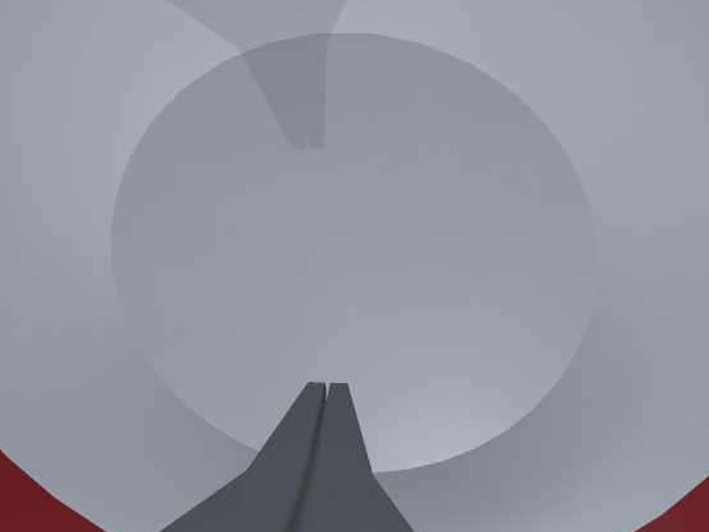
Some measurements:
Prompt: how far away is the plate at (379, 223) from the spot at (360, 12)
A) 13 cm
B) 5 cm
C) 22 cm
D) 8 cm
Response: B)

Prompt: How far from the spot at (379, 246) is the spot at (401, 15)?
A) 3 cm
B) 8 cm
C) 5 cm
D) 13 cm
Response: C)

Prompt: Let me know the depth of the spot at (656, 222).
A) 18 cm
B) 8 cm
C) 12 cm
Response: C)

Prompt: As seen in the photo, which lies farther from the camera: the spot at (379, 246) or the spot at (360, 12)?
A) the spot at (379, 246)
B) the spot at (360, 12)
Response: A)

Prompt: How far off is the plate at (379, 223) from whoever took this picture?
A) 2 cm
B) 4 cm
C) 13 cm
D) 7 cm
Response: C)

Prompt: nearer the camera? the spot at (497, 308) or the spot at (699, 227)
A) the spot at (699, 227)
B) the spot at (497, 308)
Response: A)

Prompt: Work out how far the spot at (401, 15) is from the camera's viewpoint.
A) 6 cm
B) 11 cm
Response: B)

